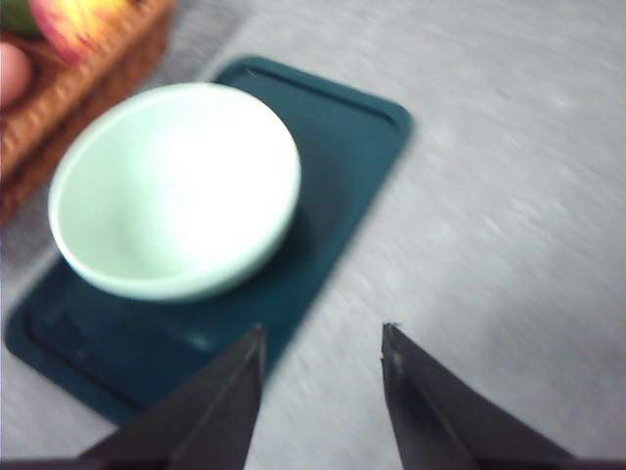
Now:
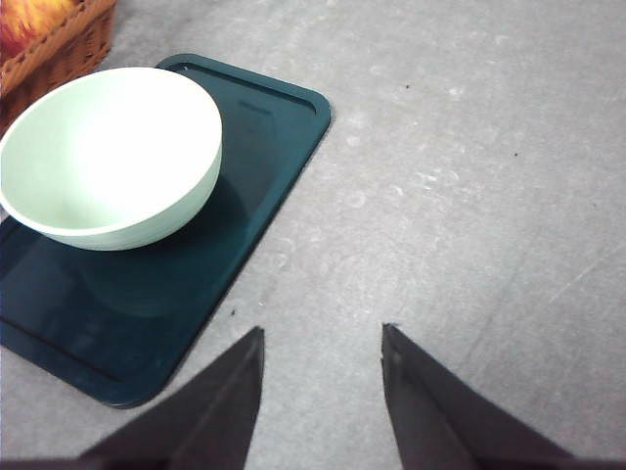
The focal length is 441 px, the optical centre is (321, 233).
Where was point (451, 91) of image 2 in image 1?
[555, 100]
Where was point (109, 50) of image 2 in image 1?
[167, 51]
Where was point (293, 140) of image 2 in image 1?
[370, 160]
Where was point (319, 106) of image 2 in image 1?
[400, 120]
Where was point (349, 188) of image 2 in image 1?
[433, 219]
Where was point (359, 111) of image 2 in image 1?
[445, 124]
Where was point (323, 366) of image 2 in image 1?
hidden
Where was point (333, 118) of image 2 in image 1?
[415, 135]
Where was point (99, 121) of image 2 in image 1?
[164, 144]
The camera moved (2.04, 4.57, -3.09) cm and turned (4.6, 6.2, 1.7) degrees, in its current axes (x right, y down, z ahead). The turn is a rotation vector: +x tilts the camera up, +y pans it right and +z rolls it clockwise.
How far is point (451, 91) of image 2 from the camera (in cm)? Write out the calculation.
In image 1: (555, 100)
Lens distortion: small
With the camera's turn undone = (555, 100) rotated by (-4.6, -6.2, -1.7) degrees = (490, 138)
Parallax in y = 138 - 91 = 47 px
Pixels from centre = 138 - 233 = -95 px
Depth = (focal length · move down - pixels from centre · move ahead) / parallax = (441 · 4.57 - (-95) · (-3.09)) / 47 = (2015.37 - 293.55) / 47 = 1721.82 / 47 = 36.6 cm
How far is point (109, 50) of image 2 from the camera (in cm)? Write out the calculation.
In image 1: (167, 51)
Lens distortion: small
With the camera's turn undone = (167, 51) rotated by (-4.6, -6.2, -1.7) degrees = (112, 89)
Parallax in y = 89 - 50 = 39 px
Pixels from centre = 89 - 233 = -144 px
Depth = (focal length · move down - pixels from centre · move ahead) / parallax = (441 · 4.57 - (-144) · (-3.09)) / 39 = (2015.37 - 444.96) / 39 = 1570.41 / 39 = 40.3 cm
